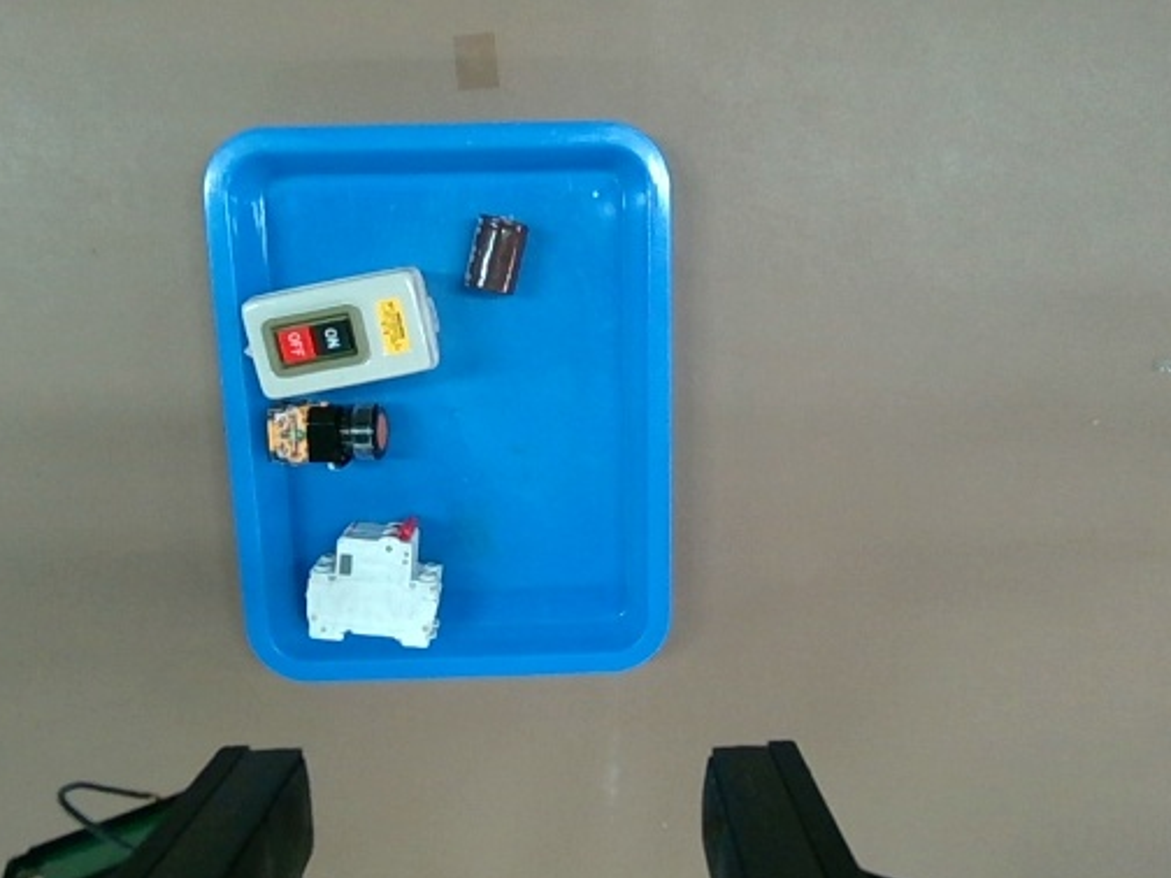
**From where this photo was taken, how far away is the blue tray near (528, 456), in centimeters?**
approximately 56.9 centimeters

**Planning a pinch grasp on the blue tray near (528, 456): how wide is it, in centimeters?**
approximately 26.1 centimeters

